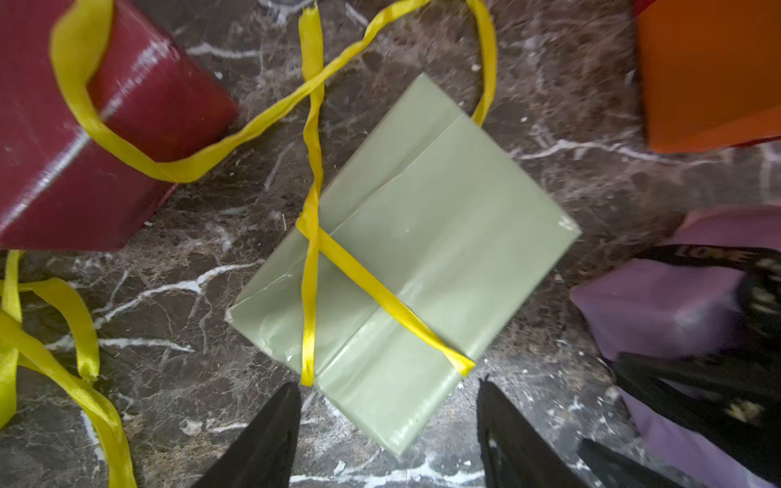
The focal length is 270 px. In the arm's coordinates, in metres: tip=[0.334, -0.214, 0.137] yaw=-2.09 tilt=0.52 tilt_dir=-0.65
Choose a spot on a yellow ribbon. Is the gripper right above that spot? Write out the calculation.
Yellow ribbon: at (311, 296)
Where the gripper would land: (379, 344)
Offset right in the image ≈ -0.037 m
Offset up in the image ≈ 0.026 m
Image right, in the arm's axes = (cos(yaw), sin(yaw)) = (cos(-2.09), sin(-2.09)) = (-0.496, -0.868)
Image up, in the arm's axes = (-sin(yaw), cos(yaw)) = (0.868, -0.496)
Move = offset right · image right + offset up · image up = -0.037 · (-0.496, -0.868) + 0.026 · (0.868, -0.496) = (0.041, 0.019) m
Target = tip + move = (0.334, -0.214) + (0.041, 0.019) = (0.375, -0.195) m
Length of the move = √(0.041² + 0.019²) = 0.045 m
Lined up (within 0.02 m)? 0.045 ≥ 0.02, so no
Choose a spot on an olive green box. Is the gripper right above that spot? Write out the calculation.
Olive green box: at (423, 253)
Where the gripper would land: (379, 344)
Offset right in the image ≈ 0.025 m
Offset up in the image ≈ 0.048 m
Image right, in the arm's axes = (cos(yaw), sin(yaw)) = (cos(-2.09), sin(-2.09)) = (-0.496, -0.868)
Image up, in the arm's axes = (-sin(yaw), cos(yaw)) = (0.868, -0.496)
Move = offset right · image right + offset up · image up = 0.025 · (-0.496, -0.868) + 0.048 · (0.868, -0.496) = (0.029, -0.046) m
Target = tip + move = (0.334, -0.214) + (0.029, -0.046) = (0.363, -0.260) m
Length of the move = √(0.029² + (-0.046)²) = 0.054 m
Lined up (within 0.02 m)? 0.054 ≥ 0.02, so no
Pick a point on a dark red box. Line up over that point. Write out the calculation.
Dark red box: at (91, 189)
Where the gripper would land: (379, 344)
Offset right in the image ≈ -0.162 m
Offset up in the image ≈ 0.082 m
Image right, in the arm's axes = (cos(yaw), sin(yaw)) = (cos(-2.09), sin(-2.09)) = (-0.496, -0.868)
Image up, in the arm's axes = (-sin(yaw), cos(yaw)) = (0.868, -0.496)
Move = offset right · image right + offset up · image up = -0.162 · (-0.496, -0.868) + 0.082 · (0.868, -0.496) = (0.152, 0.100) m
Target = tip + move = (0.334, -0.214) + (0.152, 0.100) = (0.486, -0.114) m
Length of the move = √(0.152² + 0.100²) = 0.182 m
Lined up before the move (within 0.02 m)? 0.182 ≥ 0.02, so no
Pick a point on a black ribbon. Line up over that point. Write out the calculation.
Black ribbon: at (710, 255)
Where the gripper would land: (379, 344)
Offset right in the image ≈ 0.223 m
Offset up in the image ≈ 0.046 m
Image right, in the arm's axes = (cos(yaw), sin(yaw)) = (cos(-2.09), sin(-2.09)) = (-0.496, -0.868)
Image up, in the arm's axes = (-sin(yaw), cos(yaw)) = (0.868, -0.496)
Move = offset right · image right + offset up · image up = 0.223 · (-0.496, -0.868) + 0.046 · (0.868, -0.496) = (-0.071, -0.216) m
Target = tip + move = (0.334, -0.214) + (-0.071, -0.216) = (0.263, -0.430) m
Length of the move = √((-0.071)² + (-0.216)²) = 0.227 m
Lined up before the move (within 0.02 m)? 0.227 ≥ 0.02, so no
